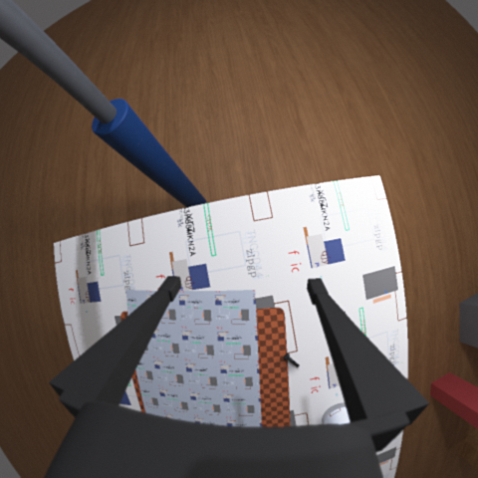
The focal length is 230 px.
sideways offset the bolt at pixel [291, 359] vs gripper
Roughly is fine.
Right 6 cm
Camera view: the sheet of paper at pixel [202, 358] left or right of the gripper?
Left
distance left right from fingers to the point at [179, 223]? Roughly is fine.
Left 11 cm
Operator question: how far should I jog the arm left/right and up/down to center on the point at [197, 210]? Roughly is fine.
Left 8 cm and up 1 cm
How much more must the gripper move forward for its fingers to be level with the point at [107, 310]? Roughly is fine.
Approximately 14 cm
